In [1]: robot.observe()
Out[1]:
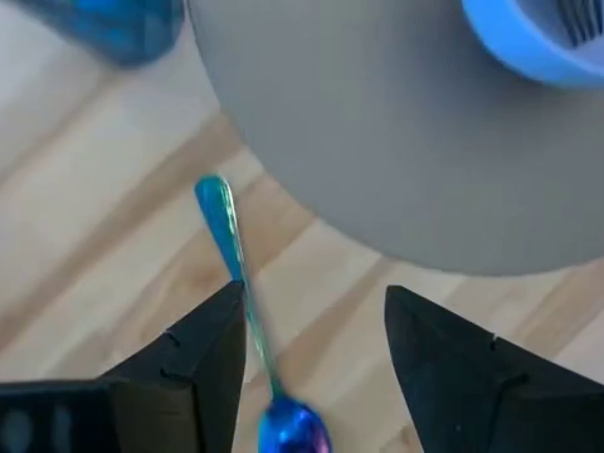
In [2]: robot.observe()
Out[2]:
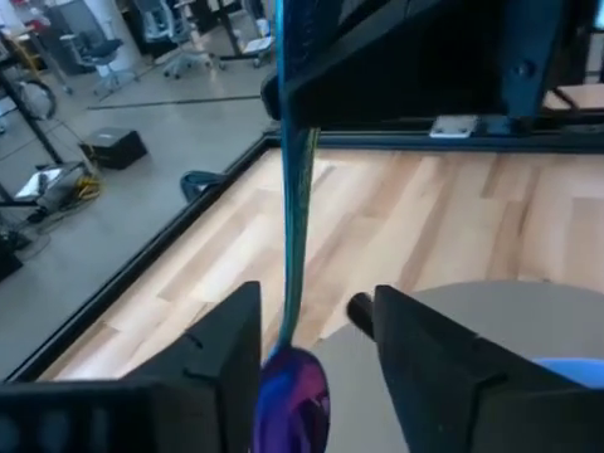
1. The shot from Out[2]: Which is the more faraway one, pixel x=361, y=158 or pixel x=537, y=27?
Pixel x=361, y=158.
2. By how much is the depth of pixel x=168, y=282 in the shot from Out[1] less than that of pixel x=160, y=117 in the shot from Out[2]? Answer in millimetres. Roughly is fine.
3607mm.
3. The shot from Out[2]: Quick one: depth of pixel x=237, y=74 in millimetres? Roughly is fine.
4241mm.
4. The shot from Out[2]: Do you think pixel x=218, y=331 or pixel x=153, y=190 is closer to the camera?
Pixel x=218, y=331.
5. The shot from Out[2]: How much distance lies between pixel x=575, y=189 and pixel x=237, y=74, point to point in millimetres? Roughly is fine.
4222mm.
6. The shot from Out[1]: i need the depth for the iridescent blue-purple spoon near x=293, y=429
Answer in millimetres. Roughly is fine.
239mm.
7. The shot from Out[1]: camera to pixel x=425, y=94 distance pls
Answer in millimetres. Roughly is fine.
244mm.
